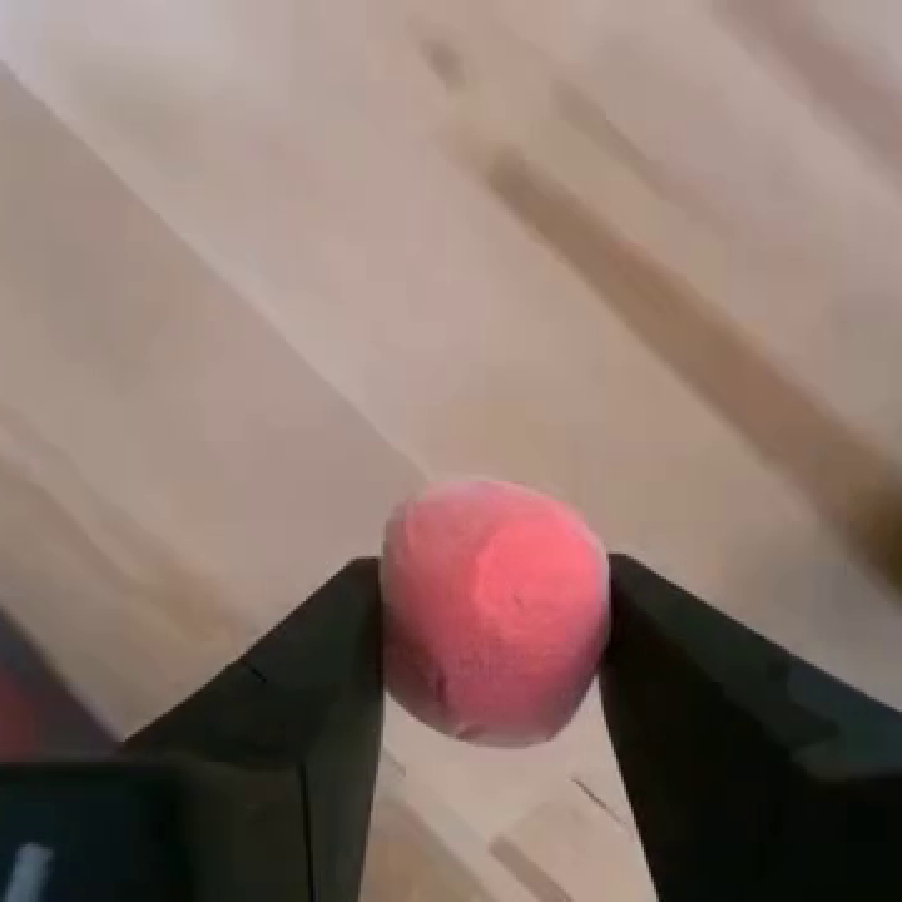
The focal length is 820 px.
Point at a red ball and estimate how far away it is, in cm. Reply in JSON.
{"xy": [497, 600], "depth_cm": 9.4}
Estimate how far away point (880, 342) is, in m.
0.13
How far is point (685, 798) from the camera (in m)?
0.08
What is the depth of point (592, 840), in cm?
15.5
